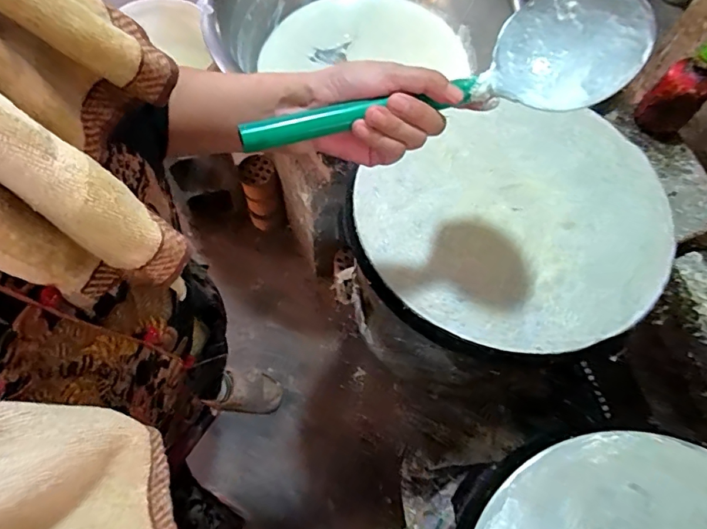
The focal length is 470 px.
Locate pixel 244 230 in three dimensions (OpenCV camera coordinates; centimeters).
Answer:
(-36.6, -11.3, 155.1)

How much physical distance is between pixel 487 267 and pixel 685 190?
0.398 metres

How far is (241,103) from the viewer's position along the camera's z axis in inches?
15.20

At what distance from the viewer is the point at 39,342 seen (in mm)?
228

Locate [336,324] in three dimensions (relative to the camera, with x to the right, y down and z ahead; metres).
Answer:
(-0.056, 0.187, 1.466)

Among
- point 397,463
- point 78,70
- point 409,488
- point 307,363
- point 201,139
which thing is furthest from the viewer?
point 307,363

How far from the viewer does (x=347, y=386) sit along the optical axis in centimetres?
138.5

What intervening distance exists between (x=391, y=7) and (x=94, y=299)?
3.706 feet

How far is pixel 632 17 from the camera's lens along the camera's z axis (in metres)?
0.378

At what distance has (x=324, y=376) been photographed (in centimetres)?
140.3

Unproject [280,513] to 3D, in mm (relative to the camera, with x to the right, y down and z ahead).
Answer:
(-196, 662, 1248)

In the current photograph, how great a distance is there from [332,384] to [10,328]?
1229 mm

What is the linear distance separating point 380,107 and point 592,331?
361mm

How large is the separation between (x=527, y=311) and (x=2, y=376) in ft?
1.628

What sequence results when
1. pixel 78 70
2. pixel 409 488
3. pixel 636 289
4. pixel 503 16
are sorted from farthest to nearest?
pixel 503 16 > pixel 409 488 > pixel 636 289 > pixel 78 70

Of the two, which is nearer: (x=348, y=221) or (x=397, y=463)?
(x=348, y=221)

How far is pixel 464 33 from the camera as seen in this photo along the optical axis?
43.42 inches

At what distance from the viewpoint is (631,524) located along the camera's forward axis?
1.518 feet

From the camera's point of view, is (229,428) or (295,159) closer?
(295,159)

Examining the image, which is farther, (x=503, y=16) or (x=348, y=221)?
(x=503, y=16)

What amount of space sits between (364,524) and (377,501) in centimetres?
6.4

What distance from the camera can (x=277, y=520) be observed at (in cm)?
123.6

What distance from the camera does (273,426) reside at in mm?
1353
